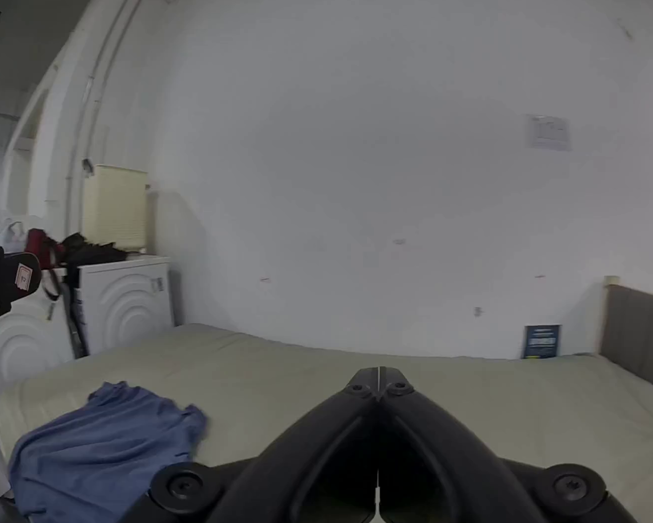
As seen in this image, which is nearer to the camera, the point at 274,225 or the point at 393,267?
the point at 393,267

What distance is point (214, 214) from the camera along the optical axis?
1.485 m

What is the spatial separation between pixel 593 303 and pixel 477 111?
3.328 feet

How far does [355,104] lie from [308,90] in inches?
10.83

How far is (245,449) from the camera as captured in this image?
0.538m

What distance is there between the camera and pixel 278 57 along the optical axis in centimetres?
129.7

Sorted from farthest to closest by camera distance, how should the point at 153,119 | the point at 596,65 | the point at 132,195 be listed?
1. the point at 153,119
2. the point at 132,195
3. the point at 596,65

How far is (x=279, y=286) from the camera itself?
4.470 feet

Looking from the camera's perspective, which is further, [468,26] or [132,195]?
[132,195]

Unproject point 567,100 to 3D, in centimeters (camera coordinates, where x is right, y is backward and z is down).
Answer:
(106.2, -81.0, -74.7)

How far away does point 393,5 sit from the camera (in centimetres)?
105.5

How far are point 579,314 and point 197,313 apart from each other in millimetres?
1995

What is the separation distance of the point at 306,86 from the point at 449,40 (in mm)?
748

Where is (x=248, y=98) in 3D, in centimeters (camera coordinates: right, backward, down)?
(-46.9, -137.4, -88.4)

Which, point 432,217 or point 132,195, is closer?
point 432,217

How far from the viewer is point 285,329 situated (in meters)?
1.369

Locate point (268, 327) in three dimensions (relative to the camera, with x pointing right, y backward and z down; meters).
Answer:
(-0.298, -1.402, 0.331)

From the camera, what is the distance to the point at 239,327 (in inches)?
58.01

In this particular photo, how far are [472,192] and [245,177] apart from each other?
1099 millimetres

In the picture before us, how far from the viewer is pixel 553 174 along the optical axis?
883 mm

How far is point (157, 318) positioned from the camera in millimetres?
1381

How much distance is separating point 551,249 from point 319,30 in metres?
1.606

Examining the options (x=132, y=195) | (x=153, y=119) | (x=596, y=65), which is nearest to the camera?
(x=596, y=65)
